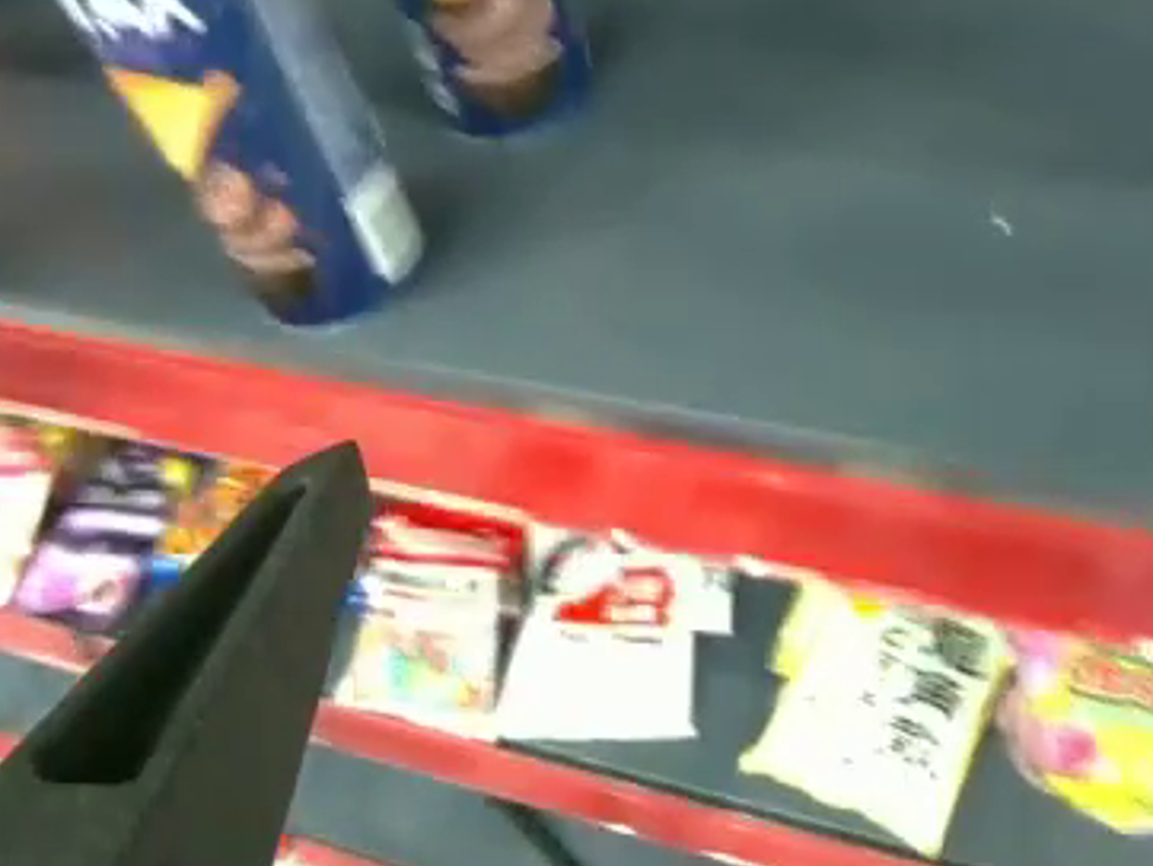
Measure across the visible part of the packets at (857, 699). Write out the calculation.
Real size: about 14.1 cm
Edge pixels: (772, 666), (977, 745)
Size in pixels = sqrt((977 - 772)^2 + (745 - 666)^2) = 220 px
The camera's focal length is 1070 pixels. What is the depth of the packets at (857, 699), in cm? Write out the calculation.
Depth = focal length * real size / size in pixels = 1070 * 14.1 / 220 = 68.6 cm
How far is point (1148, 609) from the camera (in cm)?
30.5
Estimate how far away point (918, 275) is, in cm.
36.1
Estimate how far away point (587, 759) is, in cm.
71.7
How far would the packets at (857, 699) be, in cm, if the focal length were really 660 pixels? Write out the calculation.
Depth = focal length * real size / size in pixels = 660 * 14.1 / 220 = 42.3 cm
